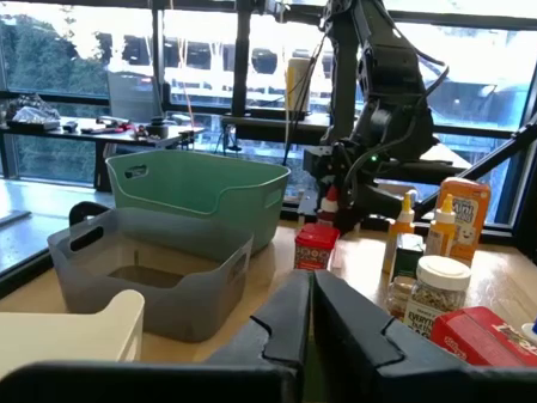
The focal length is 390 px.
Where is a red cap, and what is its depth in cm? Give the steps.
Pixel: (317, 237)
Edges: (298, 233), (336, 238)
Size in the image = √((336 - 298)² + (238 - 233)²) = 38 px
Physical size ≈ 4.6 cm
Distance = focal length × physical size / size in the image = 390 × 4.6 / 38 = 47.2 cm
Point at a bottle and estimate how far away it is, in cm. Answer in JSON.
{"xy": [441, 225], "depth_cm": 56.2}
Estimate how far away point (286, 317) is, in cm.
7.5
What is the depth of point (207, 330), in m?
0.38
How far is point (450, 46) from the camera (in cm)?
297.2
